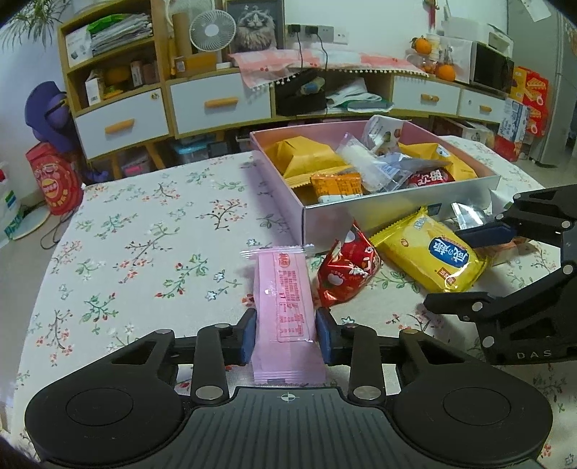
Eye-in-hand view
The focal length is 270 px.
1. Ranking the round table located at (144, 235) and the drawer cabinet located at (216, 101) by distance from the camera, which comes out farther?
The drawer cabinet.
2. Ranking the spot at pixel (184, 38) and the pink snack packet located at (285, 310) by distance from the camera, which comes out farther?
The spot at pixel (184, 38).
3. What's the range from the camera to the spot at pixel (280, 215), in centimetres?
Looks like 26.2 centimetres.
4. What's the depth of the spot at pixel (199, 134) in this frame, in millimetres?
I'd estimate 917 millimetres.
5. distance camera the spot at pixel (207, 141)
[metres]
Its depth is about 0.954 metres.
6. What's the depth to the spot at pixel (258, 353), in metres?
0.127 metres, roughly.
